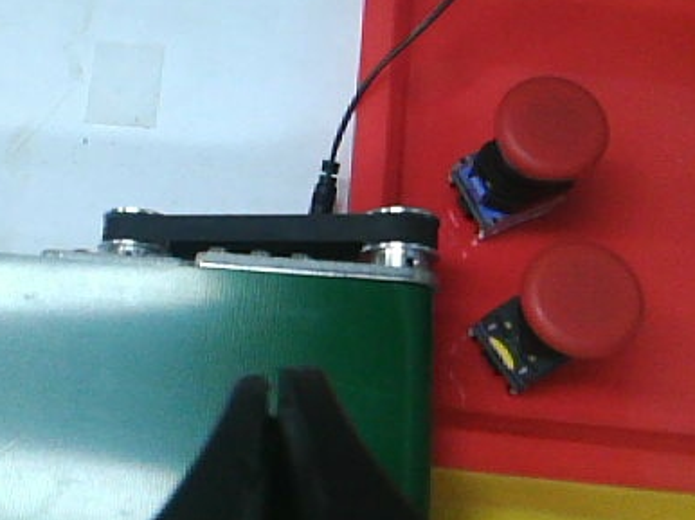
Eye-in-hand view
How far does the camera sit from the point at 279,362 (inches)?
Approx. 10.9 in.

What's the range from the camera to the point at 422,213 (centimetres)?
Approx. 29.6 cm.

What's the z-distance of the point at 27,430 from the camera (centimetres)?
Approx. 26.6 cm.

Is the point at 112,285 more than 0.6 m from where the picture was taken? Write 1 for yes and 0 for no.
0

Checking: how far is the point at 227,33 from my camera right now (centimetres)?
Approx. 38.6 cm.

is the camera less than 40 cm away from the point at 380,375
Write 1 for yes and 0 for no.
1

